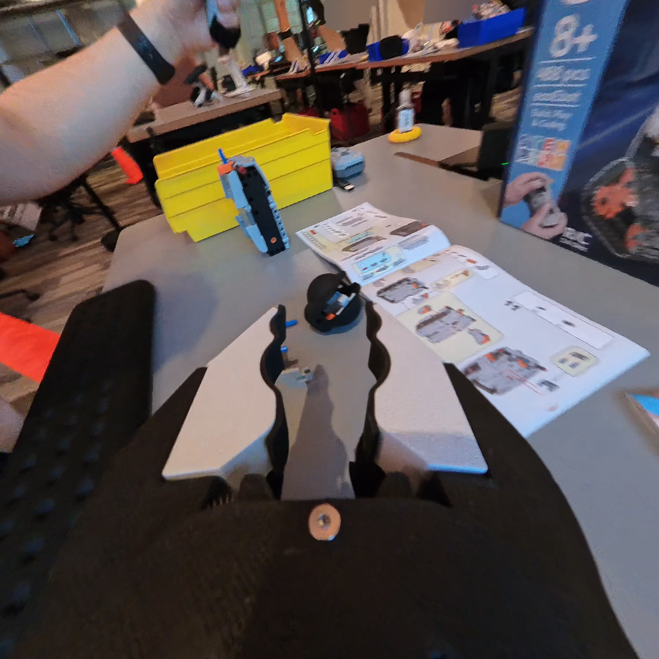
1. How far does point (446, 378) lie from the point of view of this shot? Reply in plain English.
8.7cm from the camera.
2. What's the camera's distance to point (88, 197)? Reply in plain English.
I'd estimate 373.9cm.
3. How far back from the lens is point (499, 174)? Reply in plain English.
Roughly 42.0cm.
4. Which of these is closer to the viewer: point (77, 155) or point (575, 428)? Reply in plain English.
Point (575, 428), I think.
5. Is distance camera to point (570, 226) smaller than 50cm? Answer yes or no.
Yes
6. depth from camera for point (35, 413)
Reply in plain English.
I'd estimate 23.2cm.
7. So how far is point (499, 174) from point (570, 226)? Reply in plain English.
Close to 21.2cm.
